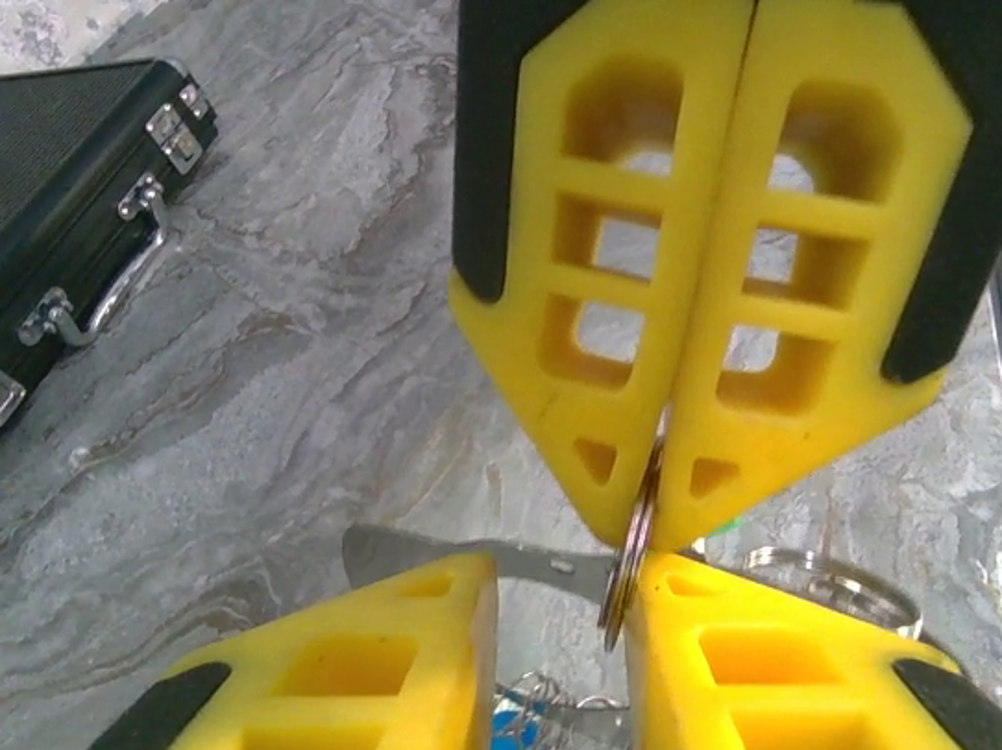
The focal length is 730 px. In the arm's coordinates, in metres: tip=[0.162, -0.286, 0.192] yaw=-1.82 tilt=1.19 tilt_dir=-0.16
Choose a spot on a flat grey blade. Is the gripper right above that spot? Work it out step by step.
Flat grey blade: at (392, 555)
Spot straight below the gripper: below the image
Gap right in the image ≈ -0.103 m
Gap up in the image ≈ 0.089 m
Image right, in the arm's axes = (cos(yaw), sin(yaw)) = (cos(-1.82), sin(-1.82)) = (-0.247, -0.969)
Image up, in the arm's axes = (-sin(yaw), cos(yaw)) = (0.969, -0.247)
Move = gap right × image right + gap up × image up = -0.103 × (-0.247, -0.969) + 0.089 × (0.969, -0.247) = (0.112, 0.078) m
New position = tip + move = (0.162, -0.286) + (0.112, 0.078) = (0.274, -0.208) m
Length of the move = √(0.112² + 0.078²) = 0.136 m
Lined up (within 0.02 m)? 0.136 ≥ 0.02, so no
